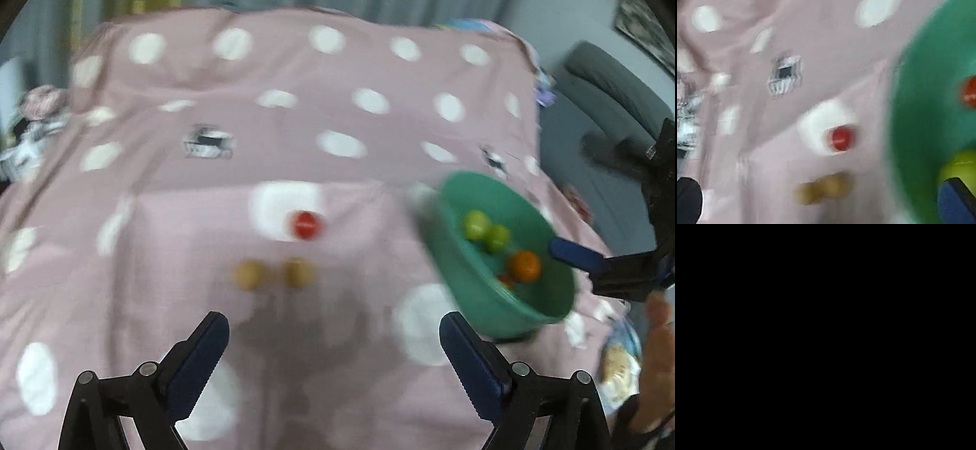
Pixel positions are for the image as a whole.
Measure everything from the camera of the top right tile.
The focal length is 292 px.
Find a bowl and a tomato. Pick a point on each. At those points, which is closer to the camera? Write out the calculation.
Bowl: pixel (921, 92), depth ≈ 21.9 cm
Tomato: pixel (842, 138), depth ≈ 31.6 cm
Comparison: 21.9 < 31.6
Answer: bowl
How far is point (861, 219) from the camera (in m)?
0.269
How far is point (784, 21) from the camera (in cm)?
57.7
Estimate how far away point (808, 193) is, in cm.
31.9
